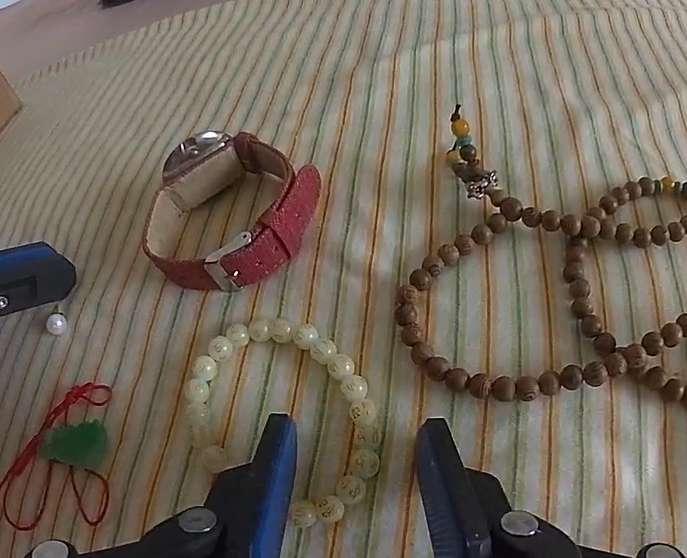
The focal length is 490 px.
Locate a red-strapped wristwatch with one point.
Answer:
(235,225)

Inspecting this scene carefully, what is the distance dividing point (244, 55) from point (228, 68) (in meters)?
0.012

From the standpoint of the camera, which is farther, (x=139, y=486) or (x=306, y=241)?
(x=306, y=241)

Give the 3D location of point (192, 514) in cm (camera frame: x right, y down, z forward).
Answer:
(-2.6, 4.1, 7.6)

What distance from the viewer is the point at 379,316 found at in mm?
147

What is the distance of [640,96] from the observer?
17.4 cm

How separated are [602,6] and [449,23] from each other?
3.68 inches

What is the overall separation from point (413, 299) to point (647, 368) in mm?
73

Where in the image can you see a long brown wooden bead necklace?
[625, 304]

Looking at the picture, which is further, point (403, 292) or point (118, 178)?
point (118, 178)

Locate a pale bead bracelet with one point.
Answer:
(355, 388)

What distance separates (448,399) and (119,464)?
0.103 metres

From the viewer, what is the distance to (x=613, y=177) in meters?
0.156

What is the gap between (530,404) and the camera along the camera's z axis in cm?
12.3

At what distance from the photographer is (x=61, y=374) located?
0.159 metres

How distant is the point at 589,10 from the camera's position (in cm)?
21.3

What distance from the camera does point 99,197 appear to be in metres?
0.205

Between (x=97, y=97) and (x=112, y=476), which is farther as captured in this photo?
(x=97, y=97)

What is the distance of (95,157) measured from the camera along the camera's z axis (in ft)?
0.733

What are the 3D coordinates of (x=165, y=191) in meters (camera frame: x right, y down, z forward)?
(-0.065, -0.033, 0.171)
